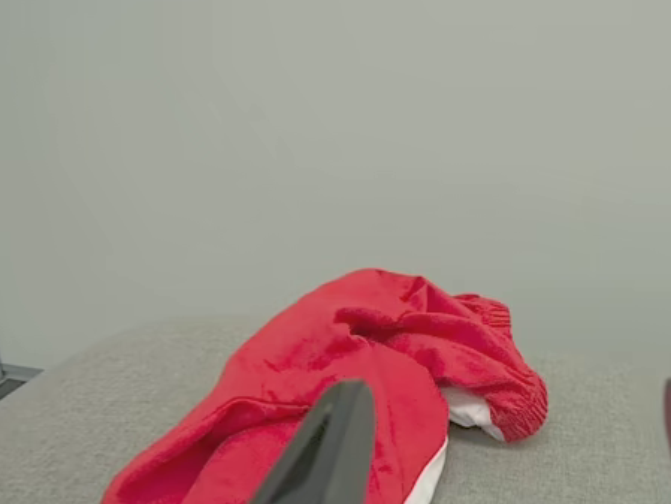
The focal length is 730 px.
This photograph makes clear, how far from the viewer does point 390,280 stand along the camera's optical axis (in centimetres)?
41.2

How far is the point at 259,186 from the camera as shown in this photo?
2.834 ft

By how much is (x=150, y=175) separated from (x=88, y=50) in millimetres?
136

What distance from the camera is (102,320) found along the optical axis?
3.250 ft

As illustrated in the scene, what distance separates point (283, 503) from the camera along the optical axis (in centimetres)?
8.3

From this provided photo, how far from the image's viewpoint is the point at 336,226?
0.848 meters

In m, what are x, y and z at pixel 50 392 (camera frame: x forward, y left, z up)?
(0.439, 0.149, -0.078)

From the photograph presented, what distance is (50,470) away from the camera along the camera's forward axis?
0.357m

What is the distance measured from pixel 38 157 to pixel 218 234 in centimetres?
21.4

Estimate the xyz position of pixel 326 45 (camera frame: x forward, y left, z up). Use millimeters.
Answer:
(790, 3, 204)

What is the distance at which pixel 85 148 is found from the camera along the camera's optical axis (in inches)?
36.08

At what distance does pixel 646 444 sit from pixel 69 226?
2.543 ft

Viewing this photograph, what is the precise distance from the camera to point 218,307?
36.67 inches

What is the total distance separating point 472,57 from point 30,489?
561mm

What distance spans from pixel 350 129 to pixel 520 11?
0.212 metres

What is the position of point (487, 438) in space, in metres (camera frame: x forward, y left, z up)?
(0.350, -0.074, -0.092)

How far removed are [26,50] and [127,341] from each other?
0.516 m

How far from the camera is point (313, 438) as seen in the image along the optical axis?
0.093 m
